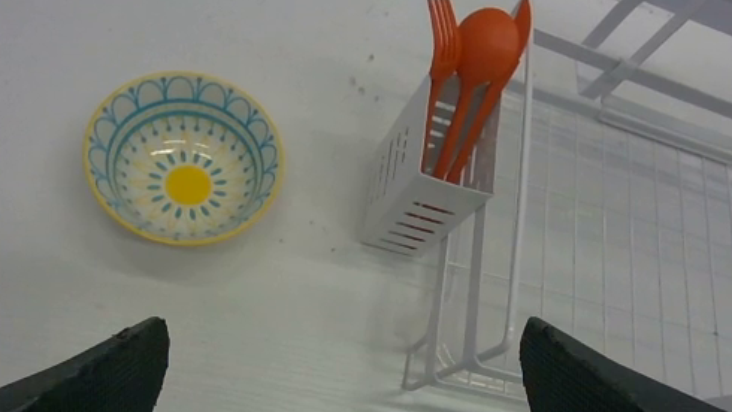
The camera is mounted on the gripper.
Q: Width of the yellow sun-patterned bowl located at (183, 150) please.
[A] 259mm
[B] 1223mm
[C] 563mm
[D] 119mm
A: [D]
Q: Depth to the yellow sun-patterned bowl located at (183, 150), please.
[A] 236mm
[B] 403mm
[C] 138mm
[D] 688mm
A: [B]
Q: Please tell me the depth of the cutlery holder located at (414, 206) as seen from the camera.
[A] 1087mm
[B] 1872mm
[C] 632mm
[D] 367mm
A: [D]
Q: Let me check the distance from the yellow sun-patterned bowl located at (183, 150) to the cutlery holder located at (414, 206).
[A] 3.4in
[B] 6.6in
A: [B]
